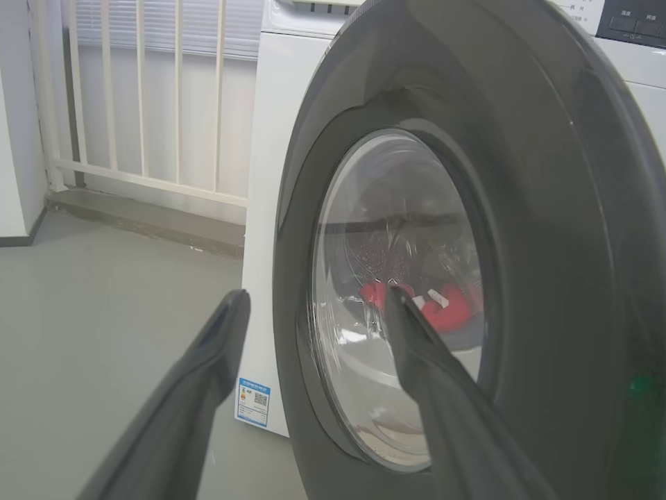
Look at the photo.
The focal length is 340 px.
Input: In terms of distance to the camera, which is greater: the spot at pixel <288, 89> or the spot at pixel <27, 44>?
Output: the spot at pixel <27, 44>
Input: Camera-to-spot at pixel <106, 173> range?
Output: approx. 6 feet
Input: The spot at pixel <123, 239>: more than 10 feet from the lens or not? True or false?
Output: false
Input: Estimate depth: the spot at pixel <178, 76>.
Output: approx. 5 feet
